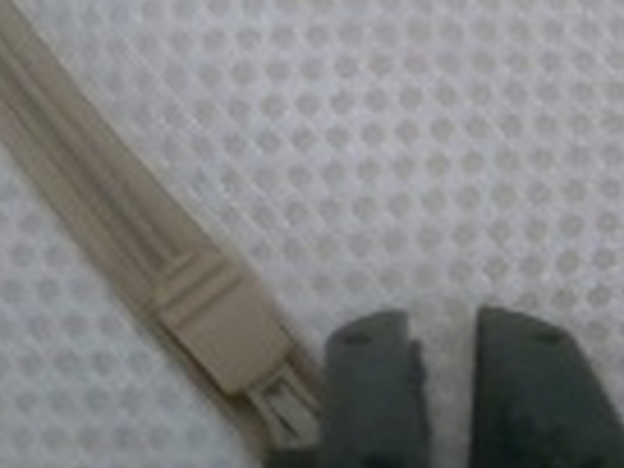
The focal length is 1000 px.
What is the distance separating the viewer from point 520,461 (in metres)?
0.07

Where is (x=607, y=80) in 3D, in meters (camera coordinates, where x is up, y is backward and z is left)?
(0.018, -0.121, -0.036)

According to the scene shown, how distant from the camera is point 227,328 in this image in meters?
0.10

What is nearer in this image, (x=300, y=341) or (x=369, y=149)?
(x=300, y=341)

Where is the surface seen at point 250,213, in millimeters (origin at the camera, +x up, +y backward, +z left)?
(2, -124, 7)

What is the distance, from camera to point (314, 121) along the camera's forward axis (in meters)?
0.12

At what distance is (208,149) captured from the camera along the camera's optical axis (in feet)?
0.41

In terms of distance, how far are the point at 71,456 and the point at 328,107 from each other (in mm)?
52

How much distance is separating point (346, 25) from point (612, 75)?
33mm

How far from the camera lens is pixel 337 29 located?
0.13m

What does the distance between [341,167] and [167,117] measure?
2.3cm

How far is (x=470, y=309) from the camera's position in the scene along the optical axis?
0.331ft

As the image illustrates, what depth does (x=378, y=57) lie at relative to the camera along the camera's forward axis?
0.415 ft

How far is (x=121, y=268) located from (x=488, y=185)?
0.05 meters

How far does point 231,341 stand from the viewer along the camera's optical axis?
0.10m

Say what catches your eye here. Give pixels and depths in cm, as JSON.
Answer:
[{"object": "slider", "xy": [217, 328], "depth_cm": 10.5}]
